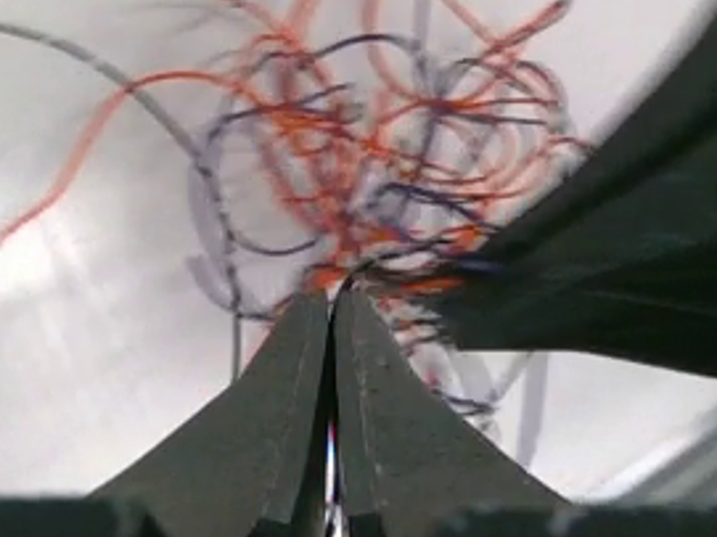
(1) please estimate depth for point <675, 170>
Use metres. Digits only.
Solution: 0.186
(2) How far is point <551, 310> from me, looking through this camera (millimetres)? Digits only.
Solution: 208
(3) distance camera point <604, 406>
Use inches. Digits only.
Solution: 16.9
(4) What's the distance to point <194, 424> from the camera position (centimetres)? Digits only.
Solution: 9.5
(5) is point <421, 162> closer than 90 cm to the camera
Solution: Yes
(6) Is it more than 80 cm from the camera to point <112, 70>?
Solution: No
